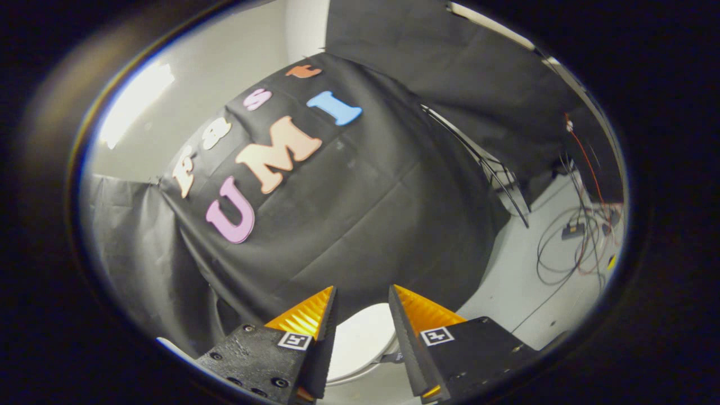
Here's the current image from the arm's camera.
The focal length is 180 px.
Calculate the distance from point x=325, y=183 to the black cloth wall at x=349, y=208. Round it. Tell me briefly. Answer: Straight line: 14 cm.
